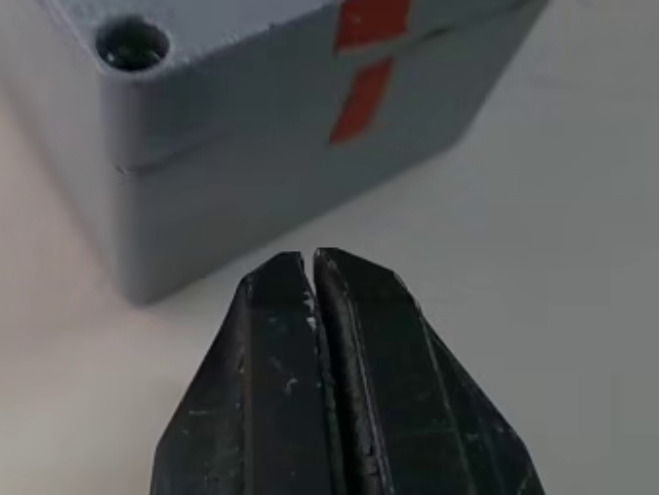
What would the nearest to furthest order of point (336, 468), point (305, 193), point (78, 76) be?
point (336, 468)
point (78, 76)
point (305, 193)

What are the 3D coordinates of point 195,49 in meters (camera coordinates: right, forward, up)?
(-0.014, 0.080, 0.021)

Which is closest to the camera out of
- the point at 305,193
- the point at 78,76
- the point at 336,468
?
the point at 336,468

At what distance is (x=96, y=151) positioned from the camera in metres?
0.10

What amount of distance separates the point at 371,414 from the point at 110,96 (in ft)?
0.15

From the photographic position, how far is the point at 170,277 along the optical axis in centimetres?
12.9

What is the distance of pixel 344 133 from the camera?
0.12 m

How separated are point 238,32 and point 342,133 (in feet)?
0.12

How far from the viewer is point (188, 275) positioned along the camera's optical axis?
0.430 ft

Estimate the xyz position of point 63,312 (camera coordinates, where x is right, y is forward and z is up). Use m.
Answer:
(-0.047, 0.133, -0.012)

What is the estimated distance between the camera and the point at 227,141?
3.95 inches

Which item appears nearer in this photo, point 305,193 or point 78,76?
point 78,76

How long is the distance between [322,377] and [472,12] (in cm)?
6.4

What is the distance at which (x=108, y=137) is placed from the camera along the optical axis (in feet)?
0.30

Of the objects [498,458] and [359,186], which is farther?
[359,186]

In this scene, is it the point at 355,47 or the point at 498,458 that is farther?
the point at 355,47

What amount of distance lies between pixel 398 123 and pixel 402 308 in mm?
55

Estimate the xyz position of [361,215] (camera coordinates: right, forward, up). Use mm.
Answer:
(6, 144, 6)

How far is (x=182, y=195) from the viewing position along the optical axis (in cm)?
10.8

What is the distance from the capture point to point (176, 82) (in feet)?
0.27

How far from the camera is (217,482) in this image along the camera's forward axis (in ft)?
0.20

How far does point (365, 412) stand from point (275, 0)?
0.05 m
